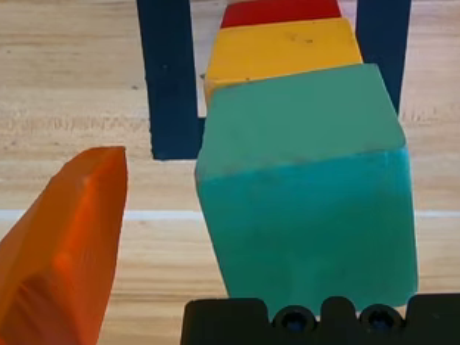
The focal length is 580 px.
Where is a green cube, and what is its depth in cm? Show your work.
Pixel: (301, 170)
Opposite edges: (199, 199), (411, 182)
Size in pixels = sqrt((411 - 199)^2 + (199 - 182)^2) = 213 px
True size ≈ 4.0 cm
Depth = focal length * true size / size in pixels = 580 * 4.0 / 213 = 10.9 cm
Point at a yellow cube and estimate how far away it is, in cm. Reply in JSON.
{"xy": [261, 52], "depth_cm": 15.9}
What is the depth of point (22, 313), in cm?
8.9
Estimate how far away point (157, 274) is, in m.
0.28
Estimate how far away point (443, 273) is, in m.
0.28
